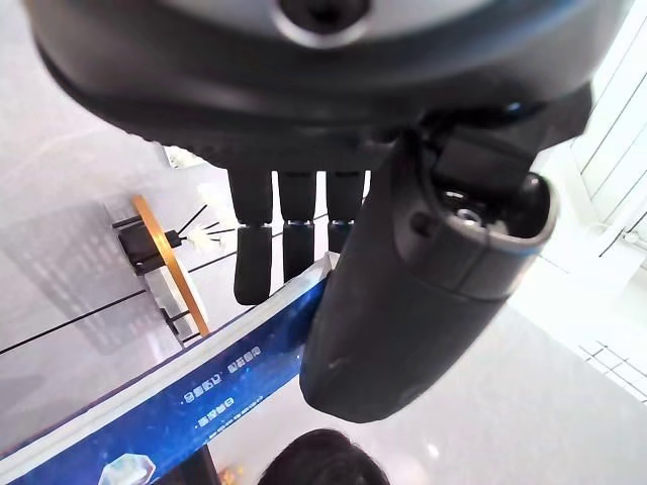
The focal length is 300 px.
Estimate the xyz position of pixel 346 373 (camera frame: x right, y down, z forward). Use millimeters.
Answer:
(5, 32, 79)

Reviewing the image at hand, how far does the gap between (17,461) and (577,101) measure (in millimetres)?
165

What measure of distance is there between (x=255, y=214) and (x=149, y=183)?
1.243 ft

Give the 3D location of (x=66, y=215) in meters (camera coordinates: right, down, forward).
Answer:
(-0.336, -0.047, 0.390)

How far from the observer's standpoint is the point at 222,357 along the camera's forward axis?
0.358ft

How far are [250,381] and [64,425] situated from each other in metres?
0.060

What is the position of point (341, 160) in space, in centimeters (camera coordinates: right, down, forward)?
(0.5, -2.9, 9.6)

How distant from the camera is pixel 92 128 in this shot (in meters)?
0.352

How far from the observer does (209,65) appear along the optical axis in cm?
4.2

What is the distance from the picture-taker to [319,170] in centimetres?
10.8

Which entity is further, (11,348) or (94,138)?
(11,348)

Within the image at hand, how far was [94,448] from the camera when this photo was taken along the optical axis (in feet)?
0.308

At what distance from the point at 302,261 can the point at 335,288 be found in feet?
0.203

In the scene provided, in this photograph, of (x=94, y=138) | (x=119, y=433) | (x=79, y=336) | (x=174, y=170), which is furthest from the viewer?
(x=79, y=336)

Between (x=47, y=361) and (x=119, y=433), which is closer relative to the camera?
(x=119, y=433)

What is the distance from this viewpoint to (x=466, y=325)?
6.1 centimetres

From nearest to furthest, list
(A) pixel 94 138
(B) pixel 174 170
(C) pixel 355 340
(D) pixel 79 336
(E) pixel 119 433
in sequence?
(C) pixel 355 340 < (E) pixel 119 433 < (A) pixel 94 138 < (B) pixel 174 170 < (D) pixel 79 336

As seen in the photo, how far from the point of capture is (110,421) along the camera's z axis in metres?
0.097

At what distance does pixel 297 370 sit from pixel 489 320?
8.4cm

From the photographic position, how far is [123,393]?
0.103 meters

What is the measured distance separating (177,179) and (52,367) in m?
0.400

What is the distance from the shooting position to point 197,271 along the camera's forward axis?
585 millimetres

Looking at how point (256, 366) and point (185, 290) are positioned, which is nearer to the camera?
point (256, 366)
